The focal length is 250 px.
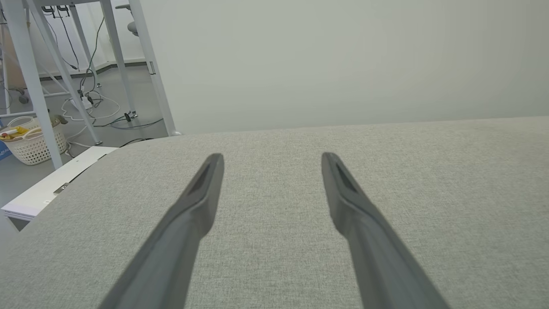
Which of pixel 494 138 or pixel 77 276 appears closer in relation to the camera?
pixel 77 276

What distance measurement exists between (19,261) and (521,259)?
1.664 ft

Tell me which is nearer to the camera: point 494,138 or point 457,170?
point 457,170

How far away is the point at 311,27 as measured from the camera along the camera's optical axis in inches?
22.79

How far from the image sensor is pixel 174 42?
609 millimetres

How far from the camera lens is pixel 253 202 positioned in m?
0.30

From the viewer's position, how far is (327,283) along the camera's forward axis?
0.21 m

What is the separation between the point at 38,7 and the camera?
0.94 meters

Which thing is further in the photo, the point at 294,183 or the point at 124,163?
the point at 124,163

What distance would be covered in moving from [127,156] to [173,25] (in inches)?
14.17

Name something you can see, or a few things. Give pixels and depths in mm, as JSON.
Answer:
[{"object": "white basket", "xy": [36, 145], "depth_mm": 1076}]

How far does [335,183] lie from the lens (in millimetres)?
90

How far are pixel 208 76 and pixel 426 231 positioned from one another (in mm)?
600

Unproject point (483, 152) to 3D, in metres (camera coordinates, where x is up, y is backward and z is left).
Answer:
(0.002, -0.357, -0.300)

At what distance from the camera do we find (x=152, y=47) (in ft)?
2.03

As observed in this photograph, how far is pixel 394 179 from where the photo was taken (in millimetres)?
315

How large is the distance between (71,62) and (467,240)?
298.9 cm

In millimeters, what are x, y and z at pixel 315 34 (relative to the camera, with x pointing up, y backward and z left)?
(293, -588, -101)
